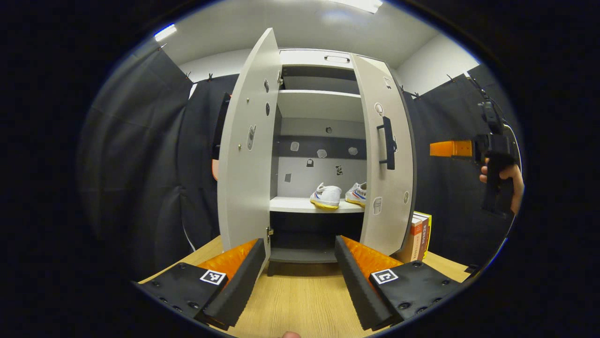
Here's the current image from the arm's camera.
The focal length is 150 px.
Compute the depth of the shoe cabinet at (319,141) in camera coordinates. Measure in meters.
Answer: roughly 0.73 meters
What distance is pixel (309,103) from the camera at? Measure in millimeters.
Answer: roughly 575 millimeters
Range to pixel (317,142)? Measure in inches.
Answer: roughly 29 inches
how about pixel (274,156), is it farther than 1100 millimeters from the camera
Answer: no
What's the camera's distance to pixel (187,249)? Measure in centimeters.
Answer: roughly 70 centimeters
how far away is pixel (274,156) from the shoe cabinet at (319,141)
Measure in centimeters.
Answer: roughly 27 centimeters
